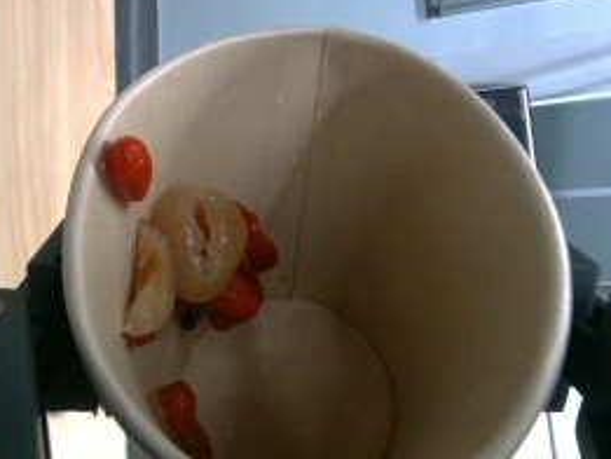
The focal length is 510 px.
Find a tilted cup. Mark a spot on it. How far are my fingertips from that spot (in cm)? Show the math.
Where the fingertips would meet: at (284, 207), depth ≈ 11.2 cm
Tilted cup: at (312, 249), depth ≈ 14.8 cm
Forward = object depth − fingertip depth = 14.8 − 11.2 = 3.6 cm
Right of the fingertips ≈ 1.1 cm
Down from the fingertips ≈ 1.4 cm
Straight-line distance = √(forward² + right² + down²) = √(3.6² + 1.1² + 1.4²) = 4.0 cm
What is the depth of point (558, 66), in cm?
150.7
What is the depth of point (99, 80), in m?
0.457
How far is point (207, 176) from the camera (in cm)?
11.7
